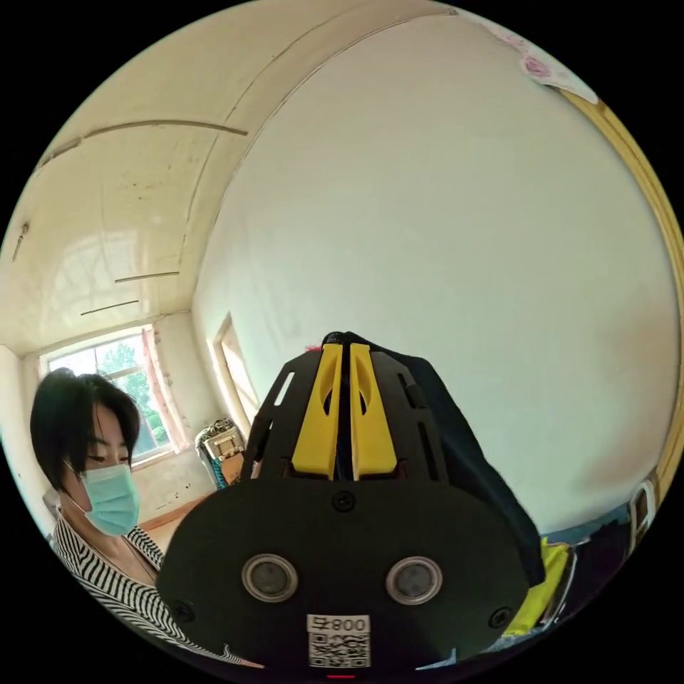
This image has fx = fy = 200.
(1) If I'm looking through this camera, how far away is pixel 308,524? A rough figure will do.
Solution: The depth of pixel 308,524 is 4 centimeters.
